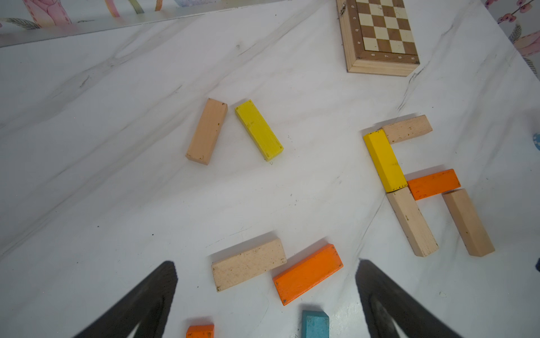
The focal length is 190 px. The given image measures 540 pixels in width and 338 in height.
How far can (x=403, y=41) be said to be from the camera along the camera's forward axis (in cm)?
33.5

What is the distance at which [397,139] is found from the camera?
0.302 meters

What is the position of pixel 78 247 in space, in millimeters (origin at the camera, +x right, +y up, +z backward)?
(-225, -92, -225)

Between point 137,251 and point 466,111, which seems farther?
point 466,111

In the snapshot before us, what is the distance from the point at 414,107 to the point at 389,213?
193 millimetres

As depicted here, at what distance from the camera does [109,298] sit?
0.216 m

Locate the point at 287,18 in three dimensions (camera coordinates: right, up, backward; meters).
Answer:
(0.037, 0.257, -0.356)

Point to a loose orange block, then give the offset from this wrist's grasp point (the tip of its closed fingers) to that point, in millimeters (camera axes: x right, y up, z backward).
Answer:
(308, 273), offset (51, -77, -141)

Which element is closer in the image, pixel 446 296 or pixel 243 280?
pixel 243 280

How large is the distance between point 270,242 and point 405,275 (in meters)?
0.198

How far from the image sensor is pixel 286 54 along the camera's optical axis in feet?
1.096

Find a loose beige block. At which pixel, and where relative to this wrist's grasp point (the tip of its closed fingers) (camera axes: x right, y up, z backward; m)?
(248, 265), offset (-0.023, -0.064, -0.135)

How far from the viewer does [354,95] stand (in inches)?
12.99

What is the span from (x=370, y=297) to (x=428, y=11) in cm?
57.9

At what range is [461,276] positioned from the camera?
0.274 meters

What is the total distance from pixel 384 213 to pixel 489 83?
361 millimetres

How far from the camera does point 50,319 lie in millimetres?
205

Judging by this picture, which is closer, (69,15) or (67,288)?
(67,288)

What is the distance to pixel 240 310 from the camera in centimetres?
22.9
